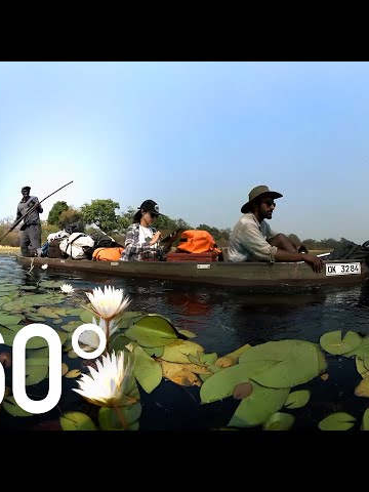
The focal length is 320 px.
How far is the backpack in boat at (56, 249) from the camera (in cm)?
467.2
